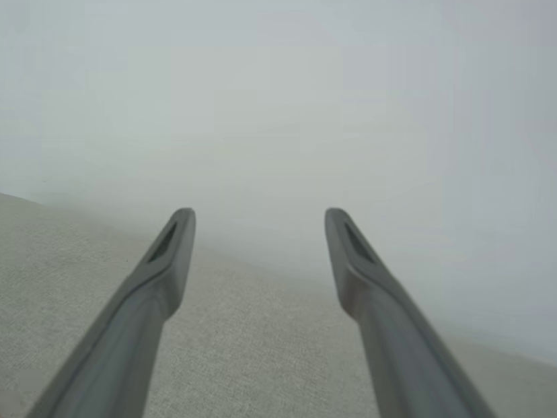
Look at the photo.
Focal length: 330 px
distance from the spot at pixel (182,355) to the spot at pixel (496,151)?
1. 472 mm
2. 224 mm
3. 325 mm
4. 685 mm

1.

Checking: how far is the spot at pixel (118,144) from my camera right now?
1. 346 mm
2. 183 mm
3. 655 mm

3.

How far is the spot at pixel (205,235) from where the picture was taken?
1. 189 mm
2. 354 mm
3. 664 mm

3.

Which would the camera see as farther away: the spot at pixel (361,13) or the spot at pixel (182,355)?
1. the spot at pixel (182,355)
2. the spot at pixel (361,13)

2.

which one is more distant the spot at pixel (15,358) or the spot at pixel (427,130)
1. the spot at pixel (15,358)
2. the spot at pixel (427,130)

2.

